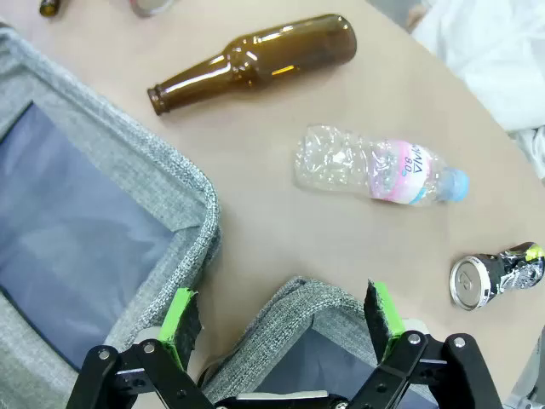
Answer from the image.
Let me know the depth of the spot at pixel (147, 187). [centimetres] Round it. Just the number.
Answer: 24
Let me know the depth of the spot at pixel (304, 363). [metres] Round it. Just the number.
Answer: 0.24
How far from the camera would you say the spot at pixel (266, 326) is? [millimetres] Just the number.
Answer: 179
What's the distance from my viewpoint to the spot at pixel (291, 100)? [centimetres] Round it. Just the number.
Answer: 29
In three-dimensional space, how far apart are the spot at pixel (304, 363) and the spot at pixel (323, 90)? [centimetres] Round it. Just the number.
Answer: 26
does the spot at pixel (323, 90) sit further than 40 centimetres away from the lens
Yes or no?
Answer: no
